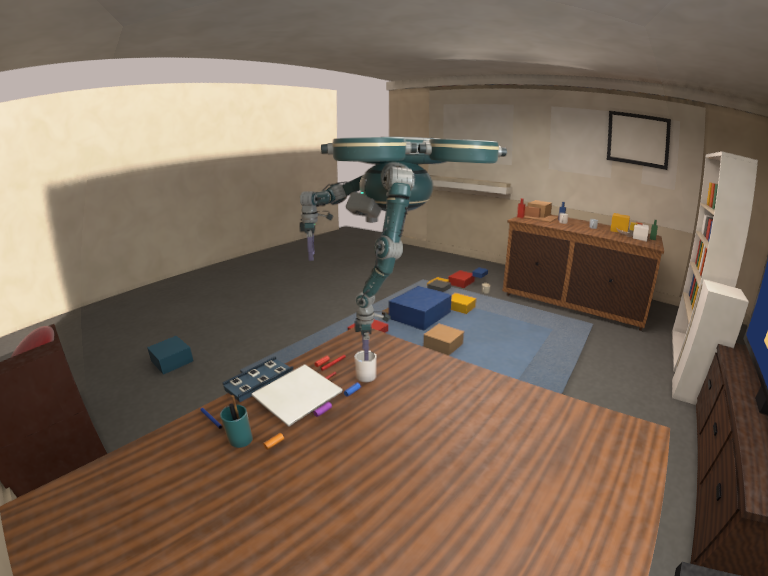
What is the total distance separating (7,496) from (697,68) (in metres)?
6.075

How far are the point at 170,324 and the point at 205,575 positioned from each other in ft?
11.110

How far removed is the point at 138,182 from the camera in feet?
13.804

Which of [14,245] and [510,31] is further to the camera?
[14,245]

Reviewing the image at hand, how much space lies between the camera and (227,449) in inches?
44.44

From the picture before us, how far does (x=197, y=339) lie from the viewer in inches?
129.82

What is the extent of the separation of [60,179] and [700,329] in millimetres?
6438

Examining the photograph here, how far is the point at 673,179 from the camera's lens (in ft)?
11.818

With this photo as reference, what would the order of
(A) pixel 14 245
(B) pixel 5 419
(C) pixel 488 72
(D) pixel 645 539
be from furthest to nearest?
(C) pixel 488 72 → (A) pixel 14 245 → (B) pixel 5 419 → (D) pixel 645 539

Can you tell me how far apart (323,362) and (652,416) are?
2.322m

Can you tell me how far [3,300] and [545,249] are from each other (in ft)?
20.668

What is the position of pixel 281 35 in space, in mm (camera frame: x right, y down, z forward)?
(-909, -2238, 2838)

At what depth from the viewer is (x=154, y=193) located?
443.4 centimetres

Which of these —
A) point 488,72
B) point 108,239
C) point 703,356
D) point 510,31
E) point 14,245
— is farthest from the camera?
point 488,72

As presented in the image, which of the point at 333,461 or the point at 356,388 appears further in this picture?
the point at 356,388

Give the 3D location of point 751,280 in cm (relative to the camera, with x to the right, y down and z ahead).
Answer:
(454.0, -9.3, 323.9)

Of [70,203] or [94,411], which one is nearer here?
[94,411]

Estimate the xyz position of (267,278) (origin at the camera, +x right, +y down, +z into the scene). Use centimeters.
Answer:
(-150.6, -12.3, 484.2)

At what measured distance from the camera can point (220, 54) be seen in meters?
3.194

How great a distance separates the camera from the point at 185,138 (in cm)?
457.4

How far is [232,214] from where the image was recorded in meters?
5.524

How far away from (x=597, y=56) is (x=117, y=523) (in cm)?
460.5

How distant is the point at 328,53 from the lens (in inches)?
143.72
